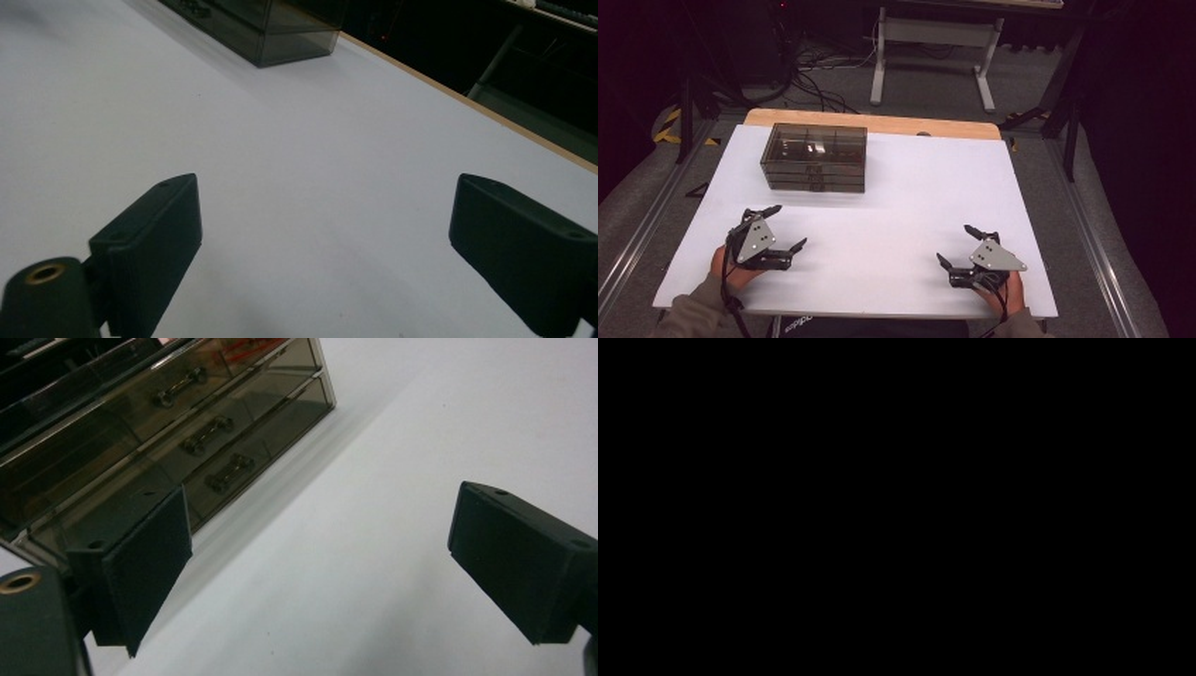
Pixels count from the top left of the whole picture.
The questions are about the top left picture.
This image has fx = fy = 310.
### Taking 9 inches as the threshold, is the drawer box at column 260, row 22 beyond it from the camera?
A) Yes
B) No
A) Yes

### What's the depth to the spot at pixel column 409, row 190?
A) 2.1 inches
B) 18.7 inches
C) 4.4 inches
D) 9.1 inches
D) 9.1 inches

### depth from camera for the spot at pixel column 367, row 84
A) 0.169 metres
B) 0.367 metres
B) 0.367 metres

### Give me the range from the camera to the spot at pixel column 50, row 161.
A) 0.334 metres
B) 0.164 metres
B) 0.164 metres

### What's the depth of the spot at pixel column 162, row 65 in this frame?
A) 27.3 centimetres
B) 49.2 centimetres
A) 27.3 centimetres

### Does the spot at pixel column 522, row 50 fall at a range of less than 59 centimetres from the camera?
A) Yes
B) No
B) No

